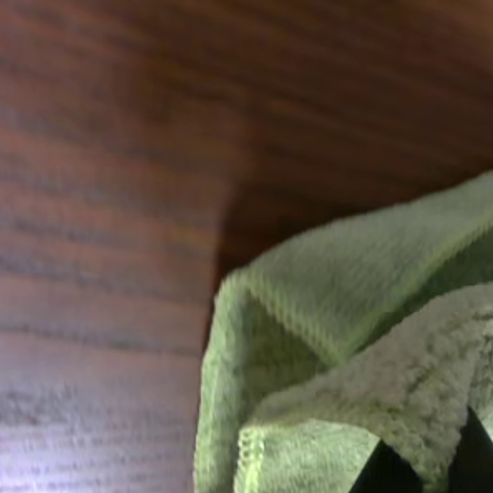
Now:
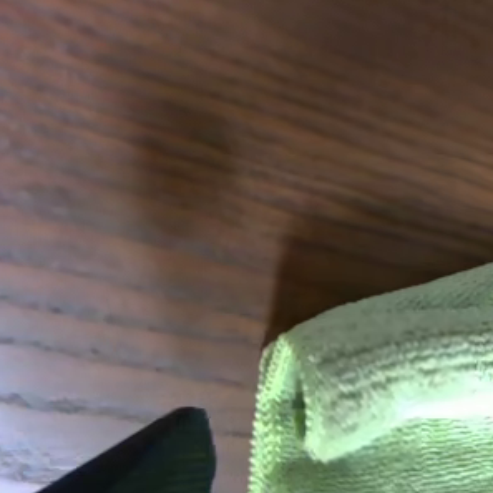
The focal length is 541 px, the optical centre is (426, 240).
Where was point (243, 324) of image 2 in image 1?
[184, 232]
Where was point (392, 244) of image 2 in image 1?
[348, 146]
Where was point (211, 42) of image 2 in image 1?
out of view
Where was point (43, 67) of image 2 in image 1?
out of view
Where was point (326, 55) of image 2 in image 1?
out of view
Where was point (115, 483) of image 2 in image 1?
on the gripper
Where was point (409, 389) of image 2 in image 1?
moved
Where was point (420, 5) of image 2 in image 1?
out of view
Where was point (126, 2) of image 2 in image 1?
out of view
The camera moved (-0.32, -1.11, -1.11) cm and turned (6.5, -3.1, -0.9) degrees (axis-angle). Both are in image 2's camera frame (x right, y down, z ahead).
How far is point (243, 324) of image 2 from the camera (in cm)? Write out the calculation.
Match in image 1: (184, 232)
Lens distortion: small
Without the rotation = (184, 232) rotated by (-6.5, 3.1, 0.9) degrees = (217, 290)
Shift in y = 290 - 324 = -34 px
Pixels from centre = 290 - 240 = 50 px
Depth = (focal length · move down - pixels from centre · move ahead) / shift = (541 · (-1.11) - 50 · (-1.11)) / (-34) = (-600.51 - (-55.5)) / (-34) = -545.01 / (-34) = 16.0 cm
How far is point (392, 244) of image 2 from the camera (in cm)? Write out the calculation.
Match in image 1: (348, 146)
Lens distortion: small
Without the rotation = (348, 146) rotated by (-6.5, 3.1, 0.9) degrees = (380, 208)
Shift in y = 208 - 244 = -36 px
Pixels from centre = 208 - 240 = -32 px
Depth = (focal length · move down - pixels from centre · move ahead) / shift = (541 · (-1.11) - (-32) · (-1.11)) / (-36) = (-600.51 - 35.52) / (-36) = -636.03 / (-36) = 17.7 cm
